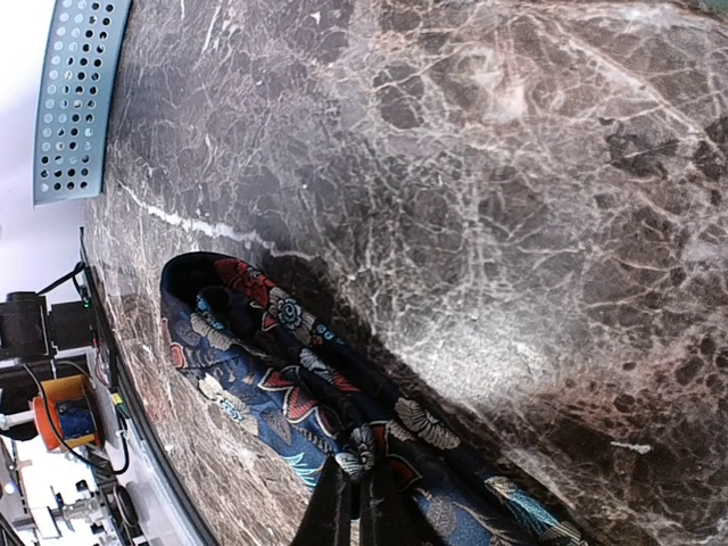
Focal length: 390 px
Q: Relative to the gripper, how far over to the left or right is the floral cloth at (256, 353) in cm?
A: Roughly 2.8 cm left for the floral cloth.
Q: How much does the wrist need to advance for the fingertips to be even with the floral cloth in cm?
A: About 2.3 cm.
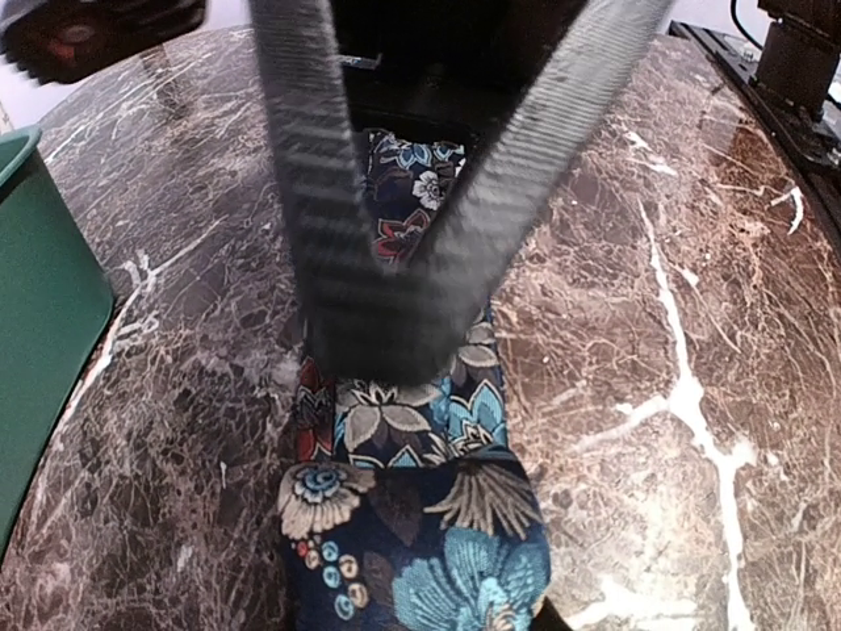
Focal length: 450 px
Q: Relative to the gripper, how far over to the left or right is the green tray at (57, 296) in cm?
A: Roughly 13.2 cm left for the green tray.
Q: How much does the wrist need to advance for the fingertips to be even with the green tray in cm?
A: About 5.9 cm.
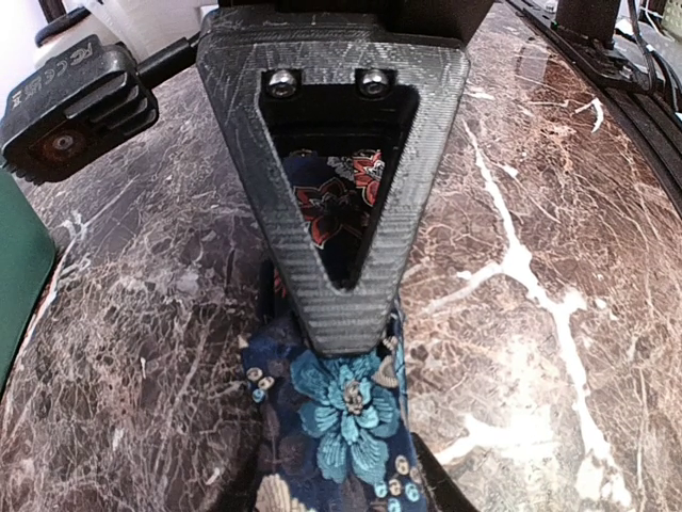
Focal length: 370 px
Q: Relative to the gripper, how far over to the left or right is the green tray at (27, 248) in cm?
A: Roughly 15.2 cm left for the green tray.
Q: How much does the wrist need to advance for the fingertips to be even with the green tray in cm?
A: About 6.2 cm.
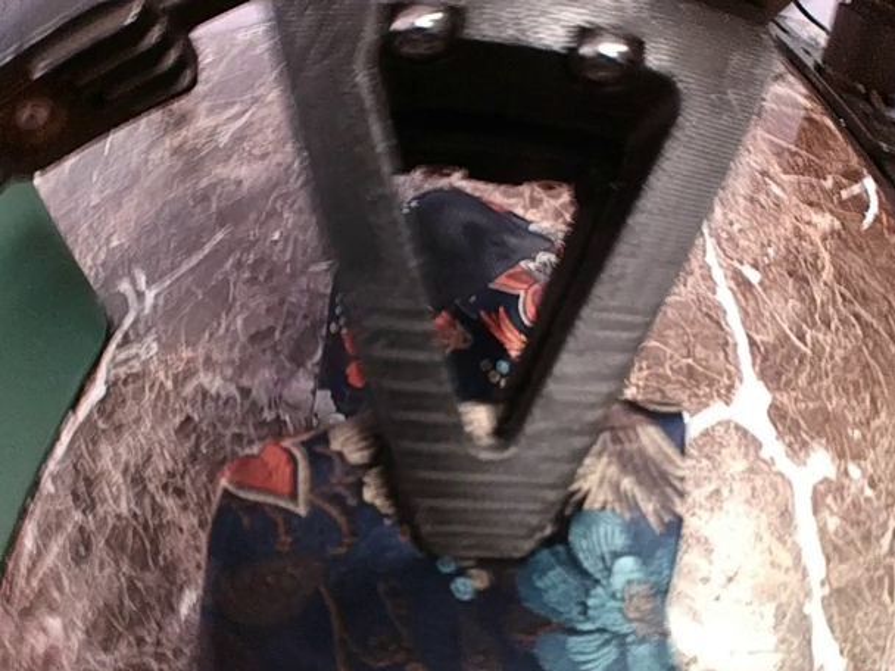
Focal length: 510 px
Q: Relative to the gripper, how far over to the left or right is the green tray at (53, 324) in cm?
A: Roughly 13.8 cm left for the green tray.
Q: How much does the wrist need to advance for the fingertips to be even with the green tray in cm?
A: About 6.0 cm.
